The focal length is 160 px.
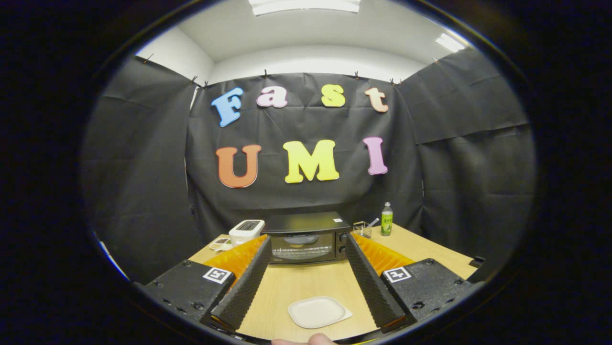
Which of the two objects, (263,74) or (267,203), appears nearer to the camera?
(267,203)

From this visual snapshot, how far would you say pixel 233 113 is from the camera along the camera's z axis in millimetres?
975

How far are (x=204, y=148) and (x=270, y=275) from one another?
0.991 metres

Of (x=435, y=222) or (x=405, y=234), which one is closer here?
(x=405, y=234)

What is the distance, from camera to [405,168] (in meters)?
1.031

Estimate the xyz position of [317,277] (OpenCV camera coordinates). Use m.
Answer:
(0.028, 0.395, 0.444)

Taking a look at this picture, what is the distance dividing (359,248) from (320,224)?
18.34 inches

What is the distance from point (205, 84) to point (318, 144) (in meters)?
1.337

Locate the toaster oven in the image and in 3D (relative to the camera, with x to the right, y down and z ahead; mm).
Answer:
(306,238), at (-12, 236, 509)

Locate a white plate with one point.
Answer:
(318, 311)

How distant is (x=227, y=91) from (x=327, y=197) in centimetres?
126.3

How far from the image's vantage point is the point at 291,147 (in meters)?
0.999

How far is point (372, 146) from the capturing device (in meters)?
1.020

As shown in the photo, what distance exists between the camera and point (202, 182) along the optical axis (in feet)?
2.897

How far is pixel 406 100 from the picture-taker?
1048mm

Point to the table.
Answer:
(306, 287)

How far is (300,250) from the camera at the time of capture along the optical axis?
52.1 cm

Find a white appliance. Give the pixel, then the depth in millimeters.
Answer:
[246,231], 566 millimeters

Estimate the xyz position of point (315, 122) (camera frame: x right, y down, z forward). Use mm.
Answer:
(38, -448, 1028)

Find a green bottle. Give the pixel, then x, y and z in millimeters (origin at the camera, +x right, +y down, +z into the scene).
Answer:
(387,219), at (394, 235, 707)

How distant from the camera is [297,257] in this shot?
52.4 cm

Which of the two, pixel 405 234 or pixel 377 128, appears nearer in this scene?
pixel 405 234

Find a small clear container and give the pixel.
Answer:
(362, 229)
